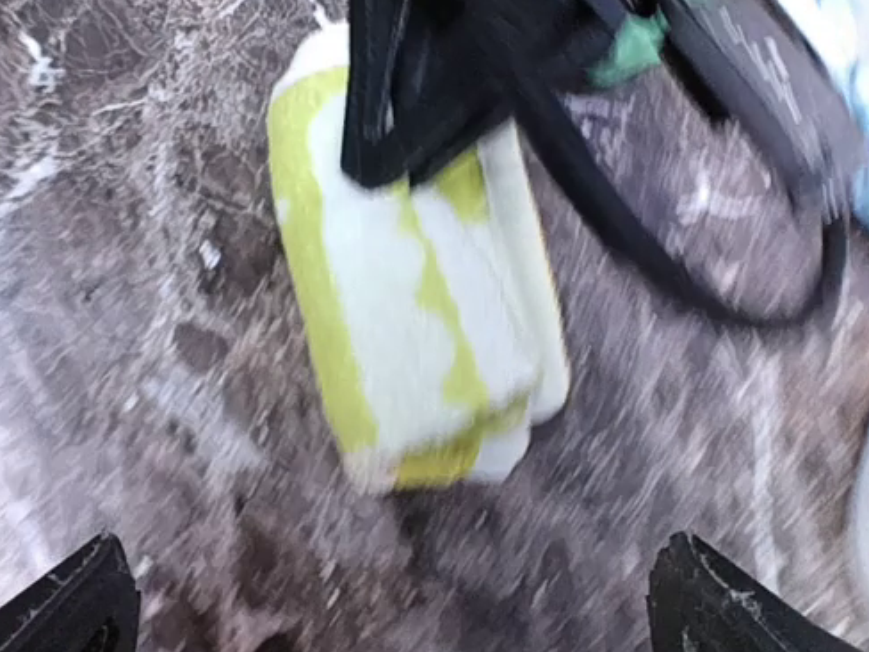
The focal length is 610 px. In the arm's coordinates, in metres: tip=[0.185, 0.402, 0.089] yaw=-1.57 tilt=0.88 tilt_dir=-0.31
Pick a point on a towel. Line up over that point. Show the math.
Towel: at (421, 284)
Spot straight below the gripper: (298, 545)
Offset right in the picture ≈ 0.024 m
Offset up in the picture ≈ 0.070 m
Picture right, in the arm's axes = (cos(yaw), sin(yaw)) = (cos(-1.57), sin(-1.57)) = (0.001, -1.000)
Picture up, in the arm's axes = (-sin(yaw), cos(yaw)) = (1.000, 0.001)
Move = offset right × picture right + offset up × picture up = 0.024 × (0.001, -1.000) + 0.070 × (1.000, 0.001) = (0.070, -0.024) m
Target = tip + move = (0.185, 0.402) + (0.070, -0.024) = (0.255, 0.378) m
Length of the move = √(0.070² + (-0.024)²) = 0.074 m
Lined up to begin with (within 0.02 m)? 0.074 ≥ 0.02, so no
